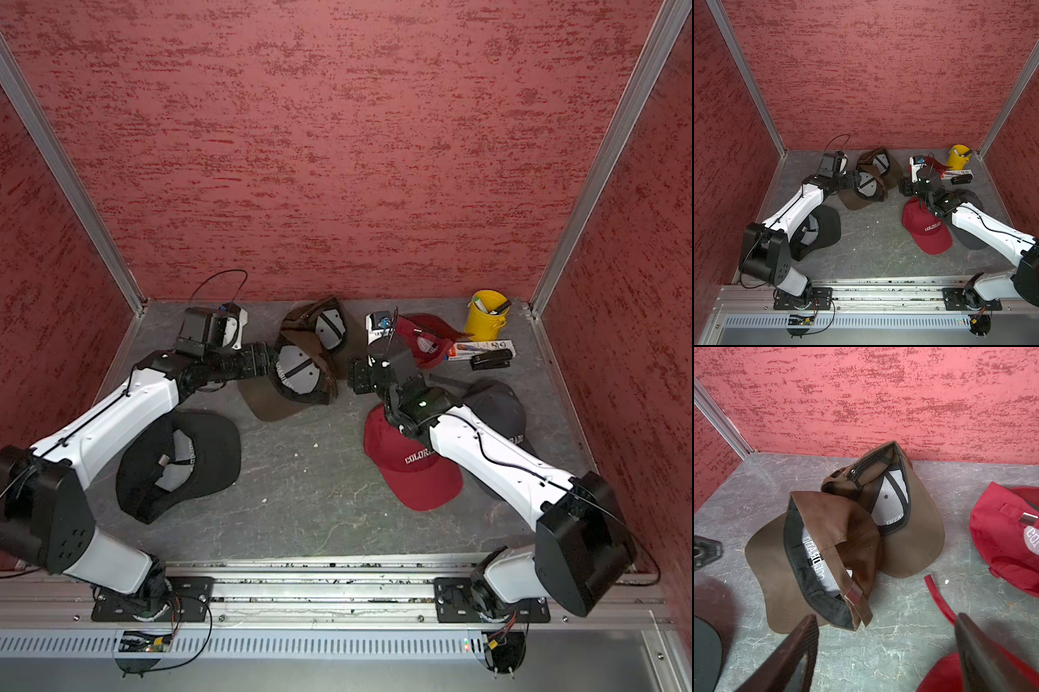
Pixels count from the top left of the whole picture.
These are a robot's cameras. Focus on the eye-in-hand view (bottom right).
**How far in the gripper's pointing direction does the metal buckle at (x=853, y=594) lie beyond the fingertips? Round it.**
Around 4 in to go.

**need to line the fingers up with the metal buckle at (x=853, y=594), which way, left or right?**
I'd say left.

